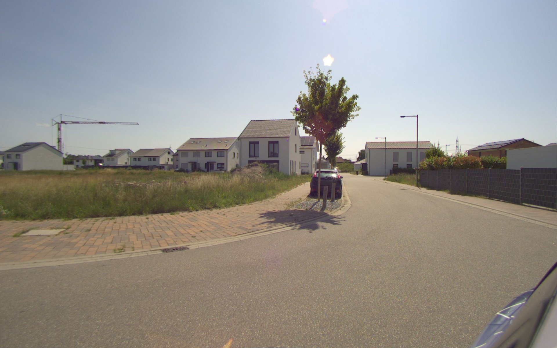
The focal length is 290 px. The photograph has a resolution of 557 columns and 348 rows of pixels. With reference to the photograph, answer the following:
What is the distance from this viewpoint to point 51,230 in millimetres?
7081

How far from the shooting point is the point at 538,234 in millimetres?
6535

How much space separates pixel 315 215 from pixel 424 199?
748cm

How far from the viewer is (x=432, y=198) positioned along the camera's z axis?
47.8 ft

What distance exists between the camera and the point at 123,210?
8966 millimetres

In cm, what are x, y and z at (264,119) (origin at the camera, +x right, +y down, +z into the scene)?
(-172, -845, 4973)

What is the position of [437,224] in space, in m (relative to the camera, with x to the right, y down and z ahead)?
(4.43, 1.42, 7.83)

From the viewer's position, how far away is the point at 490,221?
8070 mm

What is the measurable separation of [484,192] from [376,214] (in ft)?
30.6

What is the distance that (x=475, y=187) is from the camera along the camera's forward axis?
16283 mm

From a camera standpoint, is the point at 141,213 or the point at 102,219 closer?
the point at 102,219

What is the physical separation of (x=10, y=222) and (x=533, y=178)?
17.7 metres

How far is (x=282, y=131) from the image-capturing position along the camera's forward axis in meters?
44.6

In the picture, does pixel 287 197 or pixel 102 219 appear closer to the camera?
pixel 102 219

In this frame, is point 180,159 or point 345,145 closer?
point 345,145

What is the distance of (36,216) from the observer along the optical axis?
810cm

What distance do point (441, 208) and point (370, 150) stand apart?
5805cm

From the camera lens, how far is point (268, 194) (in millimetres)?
14567

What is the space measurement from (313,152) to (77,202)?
60257mm

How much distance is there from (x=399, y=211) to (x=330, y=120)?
4188mm

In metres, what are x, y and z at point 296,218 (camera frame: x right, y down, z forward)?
(0.69, 1.42, 8.93)

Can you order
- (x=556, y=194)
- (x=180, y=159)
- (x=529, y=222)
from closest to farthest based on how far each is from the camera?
(x=529, y=222) < (x=556, y=194) < (x=180, y=159)

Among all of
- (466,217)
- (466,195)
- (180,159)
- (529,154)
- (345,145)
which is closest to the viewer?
(466,217)
